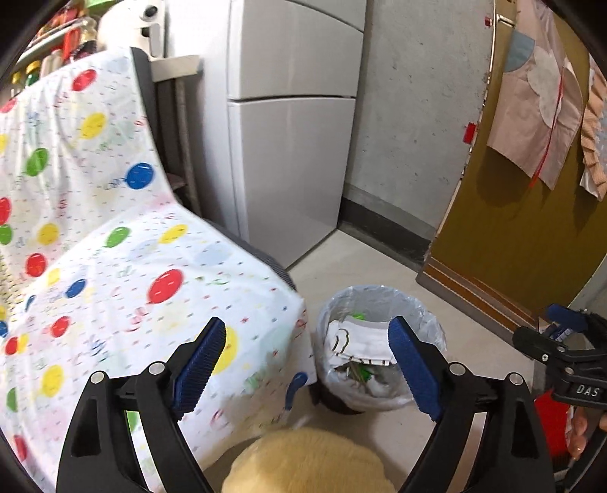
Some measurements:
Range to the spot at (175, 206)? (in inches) 13.9 in
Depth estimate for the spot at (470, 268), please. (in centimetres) 77.9 cm
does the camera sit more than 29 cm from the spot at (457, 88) yes
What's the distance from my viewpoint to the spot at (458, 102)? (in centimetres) 52.3 cm
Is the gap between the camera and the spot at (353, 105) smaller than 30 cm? no
